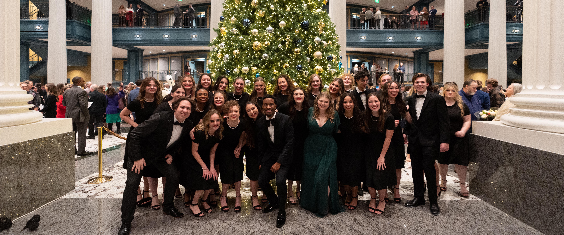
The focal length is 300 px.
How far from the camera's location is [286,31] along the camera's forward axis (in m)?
6.18

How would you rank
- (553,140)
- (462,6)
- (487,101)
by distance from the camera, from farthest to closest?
(462,6)
(487,101)
(553,140)

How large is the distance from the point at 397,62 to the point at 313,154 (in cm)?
2455

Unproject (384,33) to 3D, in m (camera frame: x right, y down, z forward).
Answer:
(6.16, -5.05, 18.27)

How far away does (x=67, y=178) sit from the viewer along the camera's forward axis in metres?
3.96

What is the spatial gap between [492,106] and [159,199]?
24.4 feet

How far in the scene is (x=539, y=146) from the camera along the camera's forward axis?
283 cm

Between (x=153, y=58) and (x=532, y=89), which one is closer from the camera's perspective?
(x=532, y=89)

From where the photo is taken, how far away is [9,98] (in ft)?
10.6

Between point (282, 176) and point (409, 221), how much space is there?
1.47 m

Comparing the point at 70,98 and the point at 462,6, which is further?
the point at 462,6

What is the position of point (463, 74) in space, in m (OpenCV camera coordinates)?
(8.56, -2.04, 14.35)

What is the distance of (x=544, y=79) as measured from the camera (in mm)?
3068

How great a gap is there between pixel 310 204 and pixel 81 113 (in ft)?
19.1

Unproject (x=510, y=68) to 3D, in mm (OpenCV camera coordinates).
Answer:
(15331, -3312, 20359)

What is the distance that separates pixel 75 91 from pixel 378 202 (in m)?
6.82

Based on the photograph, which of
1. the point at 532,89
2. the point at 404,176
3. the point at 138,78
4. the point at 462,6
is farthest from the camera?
the point at 138,78

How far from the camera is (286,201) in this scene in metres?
3.74

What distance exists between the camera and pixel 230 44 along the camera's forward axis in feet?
20.5

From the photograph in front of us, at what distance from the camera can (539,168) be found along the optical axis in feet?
9.18

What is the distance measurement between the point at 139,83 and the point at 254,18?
460 centimetres

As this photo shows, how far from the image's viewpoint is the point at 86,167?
5559 millimetres

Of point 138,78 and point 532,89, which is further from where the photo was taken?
point 138,78
